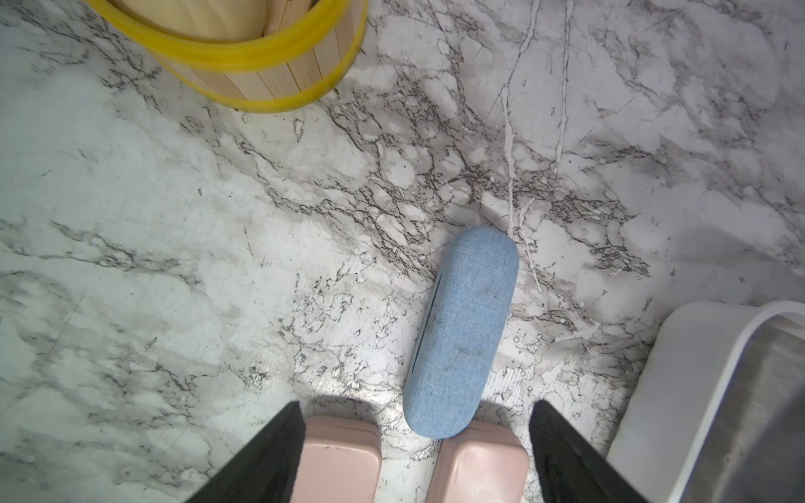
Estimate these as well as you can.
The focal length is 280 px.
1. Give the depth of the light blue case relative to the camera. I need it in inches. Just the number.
8.0
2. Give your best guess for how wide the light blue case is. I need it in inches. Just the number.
2.3
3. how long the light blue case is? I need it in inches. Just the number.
6.0
